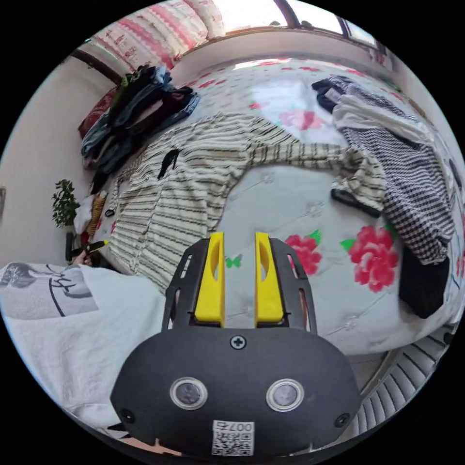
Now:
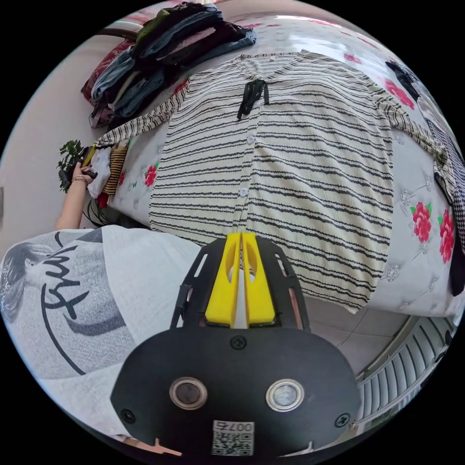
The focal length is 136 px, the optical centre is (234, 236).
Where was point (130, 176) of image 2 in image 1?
[105, 223]
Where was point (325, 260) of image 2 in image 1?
hidden
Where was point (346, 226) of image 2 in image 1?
hidden
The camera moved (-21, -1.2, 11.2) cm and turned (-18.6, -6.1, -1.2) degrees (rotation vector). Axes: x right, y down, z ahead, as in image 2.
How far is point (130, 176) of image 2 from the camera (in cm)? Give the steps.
Match in image 1: (105, 223)
Lens distortion: too large to triangulate
Estimated depth: about 42.0 cm
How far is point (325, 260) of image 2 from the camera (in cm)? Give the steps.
Match in image 1: hidden, so can't triangulate
Estimated depth: about 17.3 cm
